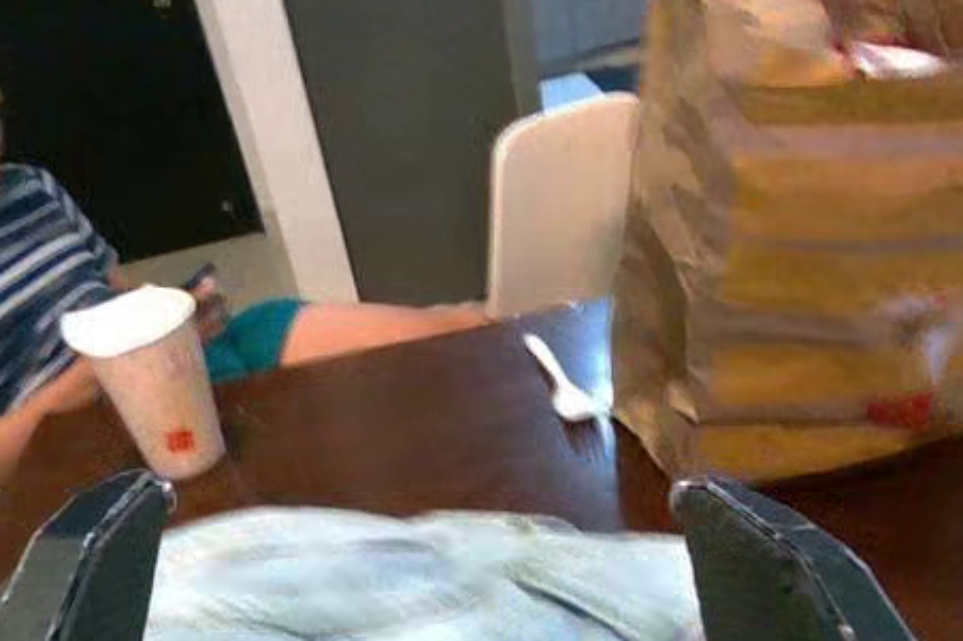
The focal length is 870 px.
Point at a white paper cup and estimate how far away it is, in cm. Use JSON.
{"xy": [141, 341], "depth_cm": 57.4}
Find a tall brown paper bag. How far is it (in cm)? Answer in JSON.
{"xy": [823, 284], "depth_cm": 38.6}
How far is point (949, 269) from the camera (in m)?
0.381
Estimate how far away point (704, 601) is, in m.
0.106
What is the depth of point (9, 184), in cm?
121.5
